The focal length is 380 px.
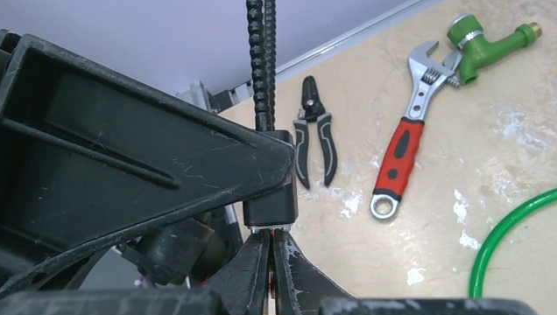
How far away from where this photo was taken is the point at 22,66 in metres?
0.099

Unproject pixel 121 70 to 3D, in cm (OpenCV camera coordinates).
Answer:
(-24.1, -13.3, 58.5)

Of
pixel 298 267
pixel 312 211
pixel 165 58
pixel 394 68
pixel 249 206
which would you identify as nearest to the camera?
pixel 298 267

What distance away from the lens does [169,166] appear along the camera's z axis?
0.375 ft

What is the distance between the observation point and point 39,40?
10.0 cm

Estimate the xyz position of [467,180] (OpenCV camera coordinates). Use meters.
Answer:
(0.216, 0.027, 0.432)

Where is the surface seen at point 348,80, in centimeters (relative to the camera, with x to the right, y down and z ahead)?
(10.0, -10.9, 54.9)

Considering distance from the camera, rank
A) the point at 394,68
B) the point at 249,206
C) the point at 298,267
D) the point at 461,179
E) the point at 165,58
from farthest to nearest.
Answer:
the point at 165,58 → the point at 394,68 → the point at 461,179 → the point at 249,206 → the point at 298,267

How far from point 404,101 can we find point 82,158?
18.01 inches

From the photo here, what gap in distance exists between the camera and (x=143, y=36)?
548mm

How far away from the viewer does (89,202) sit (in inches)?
4.44

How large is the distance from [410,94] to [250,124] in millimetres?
231

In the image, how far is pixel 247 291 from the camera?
3.14 inches

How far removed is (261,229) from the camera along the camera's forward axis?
0.432ft

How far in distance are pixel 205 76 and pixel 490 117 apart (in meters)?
0.426

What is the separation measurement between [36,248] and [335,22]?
58.7 centimetres

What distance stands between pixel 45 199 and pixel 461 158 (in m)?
0.438

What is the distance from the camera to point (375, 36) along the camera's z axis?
56.7cm

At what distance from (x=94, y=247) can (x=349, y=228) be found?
37.9 cm

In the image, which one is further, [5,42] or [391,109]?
[391,109]

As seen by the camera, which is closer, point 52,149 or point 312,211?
point 52,149

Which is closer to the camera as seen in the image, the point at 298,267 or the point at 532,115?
the point at 298,267

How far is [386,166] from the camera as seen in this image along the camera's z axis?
0.458m
